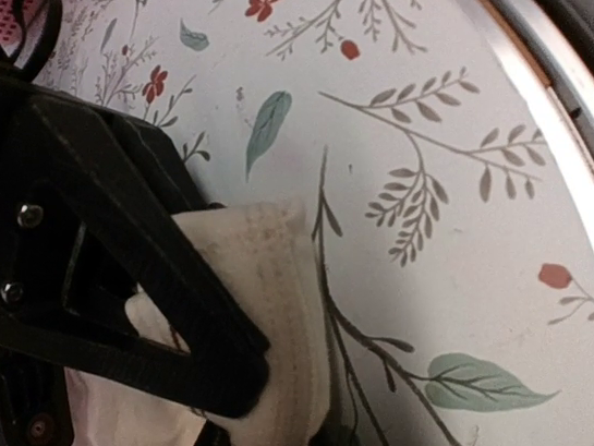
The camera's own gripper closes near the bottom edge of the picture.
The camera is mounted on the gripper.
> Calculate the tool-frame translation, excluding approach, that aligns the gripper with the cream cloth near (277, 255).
0.1in right, 2.0in up
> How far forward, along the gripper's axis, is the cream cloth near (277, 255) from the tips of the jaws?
Around 0.3in
